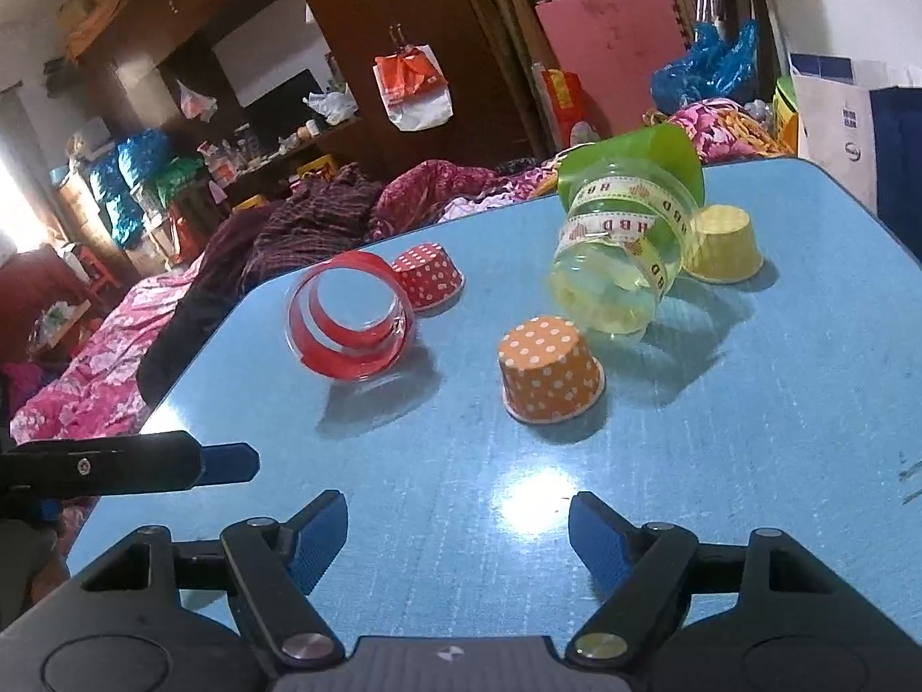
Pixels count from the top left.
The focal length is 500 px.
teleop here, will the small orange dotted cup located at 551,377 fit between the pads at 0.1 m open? Yes.
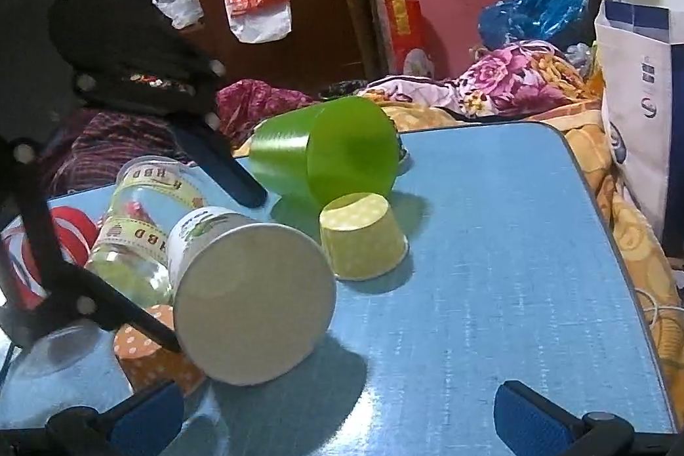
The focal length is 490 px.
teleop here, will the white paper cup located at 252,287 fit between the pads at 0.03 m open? No.
